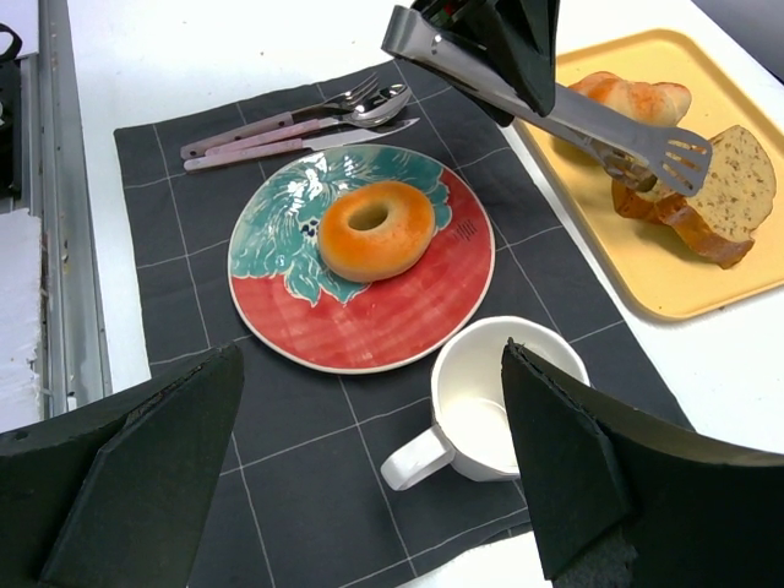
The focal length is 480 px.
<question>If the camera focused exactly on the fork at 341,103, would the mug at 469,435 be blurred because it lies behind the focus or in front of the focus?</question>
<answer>in front of the focus</answer>
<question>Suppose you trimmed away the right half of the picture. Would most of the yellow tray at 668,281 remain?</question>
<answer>no</answer>
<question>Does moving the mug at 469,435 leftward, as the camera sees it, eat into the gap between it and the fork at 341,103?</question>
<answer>yes</answer>
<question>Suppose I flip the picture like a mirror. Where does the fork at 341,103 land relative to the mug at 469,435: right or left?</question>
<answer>right</answer>
